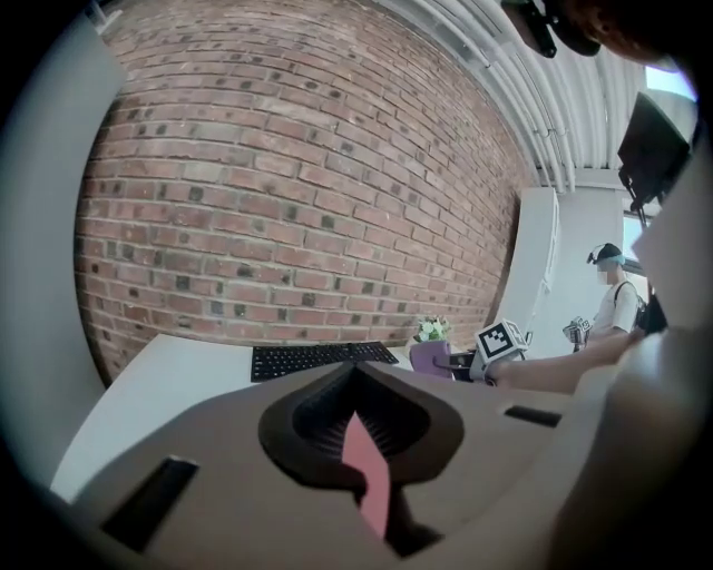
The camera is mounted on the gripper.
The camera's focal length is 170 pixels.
How far is the point at (348, 244) away from the point at (404, 337)? I need it in m. A rough figure will do. Number only.
Answer:
0.49
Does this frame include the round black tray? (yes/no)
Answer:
no
How far back from the lens is the point at (452, 282)? I need it in m. A rough figure will do. Number only.
Answer:
0.77
